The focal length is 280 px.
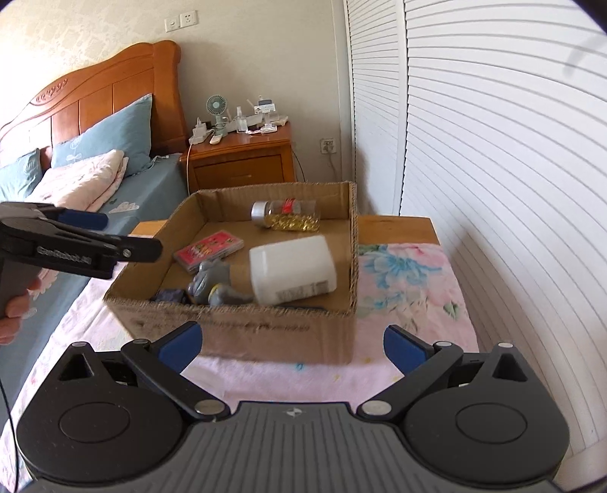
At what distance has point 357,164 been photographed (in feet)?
4.582

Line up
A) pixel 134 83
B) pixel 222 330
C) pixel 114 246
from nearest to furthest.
pixel 114 246 → pixel 222 330 → pixel 134 83

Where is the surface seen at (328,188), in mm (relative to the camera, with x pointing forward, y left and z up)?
(404, -50, 104)

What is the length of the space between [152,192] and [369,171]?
0.908m

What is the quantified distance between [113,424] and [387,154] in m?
1.030

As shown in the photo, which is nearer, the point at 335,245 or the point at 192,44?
the point at 335,245

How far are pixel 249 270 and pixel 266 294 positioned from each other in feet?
0.280

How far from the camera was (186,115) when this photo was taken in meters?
1.285

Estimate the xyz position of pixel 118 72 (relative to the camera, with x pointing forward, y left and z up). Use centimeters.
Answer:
(100.3, 90.5, 96.8)

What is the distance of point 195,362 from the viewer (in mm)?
273

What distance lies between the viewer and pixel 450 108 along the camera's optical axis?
415mm

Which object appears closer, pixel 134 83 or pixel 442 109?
pixel 442 109

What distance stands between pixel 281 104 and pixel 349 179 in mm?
586

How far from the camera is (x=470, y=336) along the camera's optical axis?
25.3 centimetres

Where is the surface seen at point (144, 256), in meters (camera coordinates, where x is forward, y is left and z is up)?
(0.181, 0.106, 0.002)

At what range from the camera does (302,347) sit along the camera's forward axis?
237 mm

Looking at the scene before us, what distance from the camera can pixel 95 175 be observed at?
0.861 m

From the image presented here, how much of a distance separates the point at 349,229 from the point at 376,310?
0.146m

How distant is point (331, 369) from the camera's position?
0.254 m

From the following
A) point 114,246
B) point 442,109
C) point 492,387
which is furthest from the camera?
point 442,109

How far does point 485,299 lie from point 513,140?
0.267 metres

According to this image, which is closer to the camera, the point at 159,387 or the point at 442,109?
the point at 159,387

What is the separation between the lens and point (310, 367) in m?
0.258
